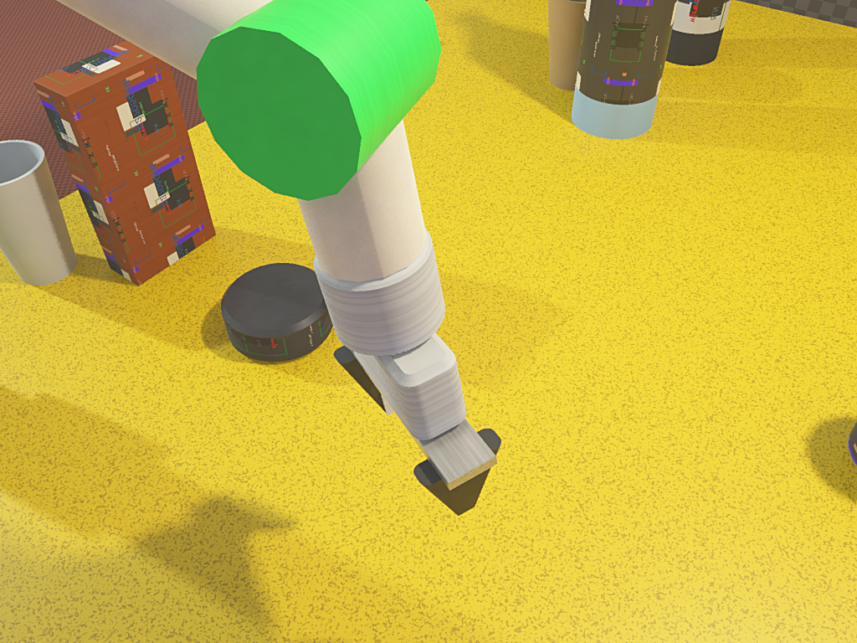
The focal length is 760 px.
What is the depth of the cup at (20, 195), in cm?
61.8
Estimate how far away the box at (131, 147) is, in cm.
61.6
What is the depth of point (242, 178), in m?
0.765
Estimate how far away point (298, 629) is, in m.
0.435
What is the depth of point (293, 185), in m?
0.244
